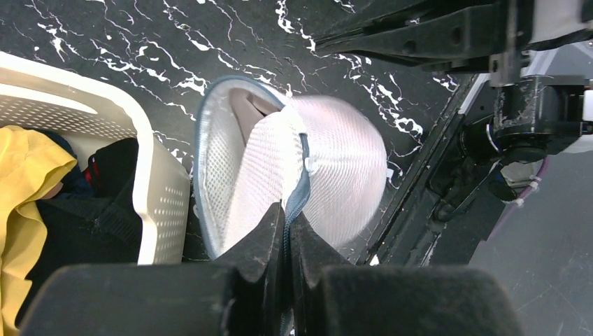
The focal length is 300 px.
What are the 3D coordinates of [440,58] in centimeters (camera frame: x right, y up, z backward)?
(8.9, 6.6, -17.7)

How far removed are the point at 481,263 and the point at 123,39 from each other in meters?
0.579

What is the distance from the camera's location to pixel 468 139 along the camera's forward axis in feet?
1.357

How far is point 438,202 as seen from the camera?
41.9 centimetres

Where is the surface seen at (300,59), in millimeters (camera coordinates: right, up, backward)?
(13, 158, -431)

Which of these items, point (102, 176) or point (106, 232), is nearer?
point (106, 232)

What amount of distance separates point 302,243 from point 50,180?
0.243m

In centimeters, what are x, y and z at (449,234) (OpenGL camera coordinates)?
(21.9, -8.7, -41.5)

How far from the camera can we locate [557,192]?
1.465 ft

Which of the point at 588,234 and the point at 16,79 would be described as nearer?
the point at 16,79

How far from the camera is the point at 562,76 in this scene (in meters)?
0.299

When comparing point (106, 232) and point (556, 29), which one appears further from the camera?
point (106, 232)

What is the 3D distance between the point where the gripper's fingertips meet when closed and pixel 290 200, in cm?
1.6

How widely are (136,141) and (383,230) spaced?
0.317 meters

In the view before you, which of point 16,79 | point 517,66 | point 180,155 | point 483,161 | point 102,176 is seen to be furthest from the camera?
point 483,161

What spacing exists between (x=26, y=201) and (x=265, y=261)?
0.238 metres

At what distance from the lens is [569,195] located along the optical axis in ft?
1.472

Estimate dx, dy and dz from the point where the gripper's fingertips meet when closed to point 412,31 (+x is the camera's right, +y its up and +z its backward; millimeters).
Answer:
(70, 97, -19)

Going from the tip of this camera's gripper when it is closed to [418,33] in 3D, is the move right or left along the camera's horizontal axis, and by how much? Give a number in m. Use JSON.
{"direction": "right", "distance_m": 0.072}

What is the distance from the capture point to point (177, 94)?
403 millimetres

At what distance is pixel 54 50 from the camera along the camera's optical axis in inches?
15.51

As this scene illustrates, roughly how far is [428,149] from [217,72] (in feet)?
1.038

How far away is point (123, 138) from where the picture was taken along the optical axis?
0.300 m

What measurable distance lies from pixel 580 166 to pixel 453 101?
0.733ft

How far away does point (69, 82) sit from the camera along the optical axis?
0.199 metres

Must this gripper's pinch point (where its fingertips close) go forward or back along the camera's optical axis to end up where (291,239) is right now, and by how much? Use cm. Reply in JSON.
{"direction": "back", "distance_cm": 5.1}

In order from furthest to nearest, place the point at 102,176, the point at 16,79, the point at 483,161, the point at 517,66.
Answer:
the point at 483,161
the point at 102,176
the point at 16,79
the point at 517,66
